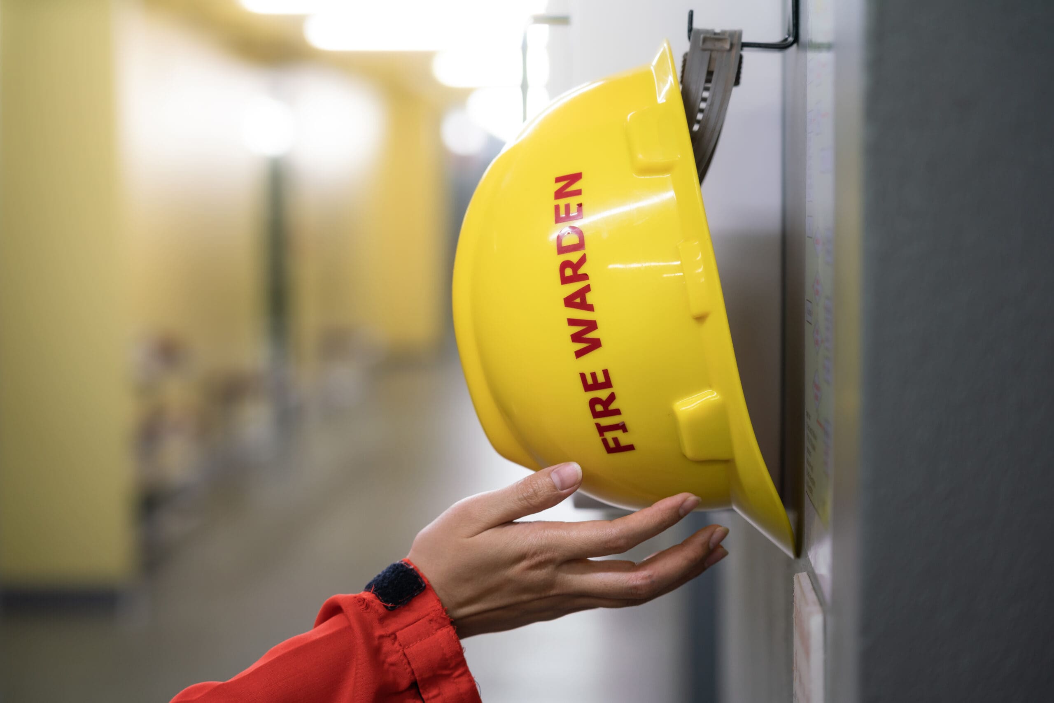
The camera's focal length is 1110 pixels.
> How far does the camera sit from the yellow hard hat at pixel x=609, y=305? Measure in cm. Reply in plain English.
The yellow hard hat at pixel x=609, y=305 has a depth from the camera of 60 cm.
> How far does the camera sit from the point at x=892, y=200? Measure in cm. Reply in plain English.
The point at x=892, y=200 has a depth from the camera of 49 cm.
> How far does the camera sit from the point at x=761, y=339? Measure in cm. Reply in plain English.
The point at x=761, y=339 has a depth from the camera of 78 cm.
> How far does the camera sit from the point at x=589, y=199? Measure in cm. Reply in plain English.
The point at x=589, y=199 has a depth from the camera of 61 cm.
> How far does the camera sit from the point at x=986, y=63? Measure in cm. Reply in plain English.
The point at x=986, y=63 has a depth from the camera of 48 cm.
